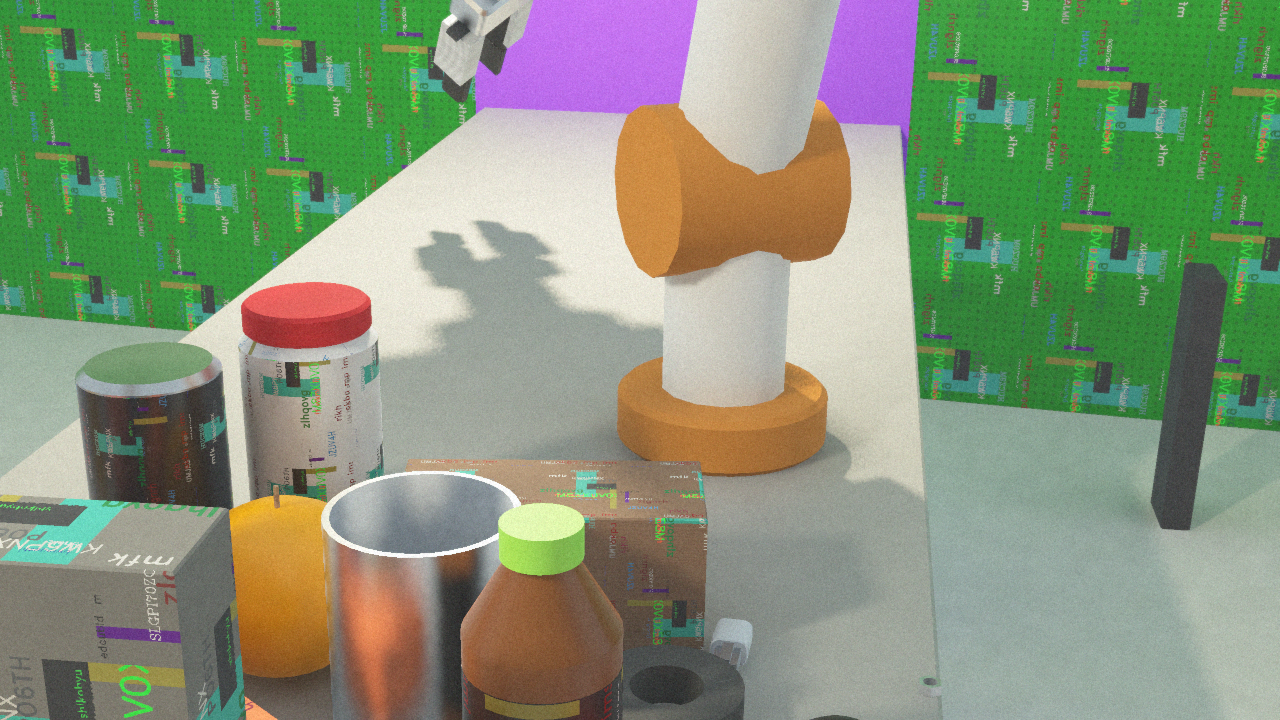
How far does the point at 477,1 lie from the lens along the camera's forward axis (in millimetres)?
1214

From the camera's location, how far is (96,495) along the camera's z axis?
71.4 cm

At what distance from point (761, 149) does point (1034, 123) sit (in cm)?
222.6

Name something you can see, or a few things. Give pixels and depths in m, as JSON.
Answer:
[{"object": "jar", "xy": [310, 390], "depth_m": 0.721}, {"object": "plug", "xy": [732, 641], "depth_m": 0.699}]

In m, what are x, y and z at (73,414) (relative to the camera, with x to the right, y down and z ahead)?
(-1.116, 0.107, 3.014)

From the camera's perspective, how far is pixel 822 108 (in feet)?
2.926

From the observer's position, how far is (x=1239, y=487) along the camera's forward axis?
2.776 metres

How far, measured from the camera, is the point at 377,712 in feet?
1.983

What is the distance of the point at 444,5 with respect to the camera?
310.9cm

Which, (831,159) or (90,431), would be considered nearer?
(90,431)

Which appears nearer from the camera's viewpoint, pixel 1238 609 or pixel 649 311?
pixel 649 311

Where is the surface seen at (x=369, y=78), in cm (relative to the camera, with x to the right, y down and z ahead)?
(-56.5, -58.8, 319.6)

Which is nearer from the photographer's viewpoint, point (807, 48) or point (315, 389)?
point (315, 389)

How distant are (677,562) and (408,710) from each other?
0.149 meters

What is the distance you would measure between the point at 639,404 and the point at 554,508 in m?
0.374

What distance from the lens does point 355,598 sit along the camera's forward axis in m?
0.591

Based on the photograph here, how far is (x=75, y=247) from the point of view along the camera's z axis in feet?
11.429

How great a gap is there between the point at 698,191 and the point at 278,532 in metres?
0.312
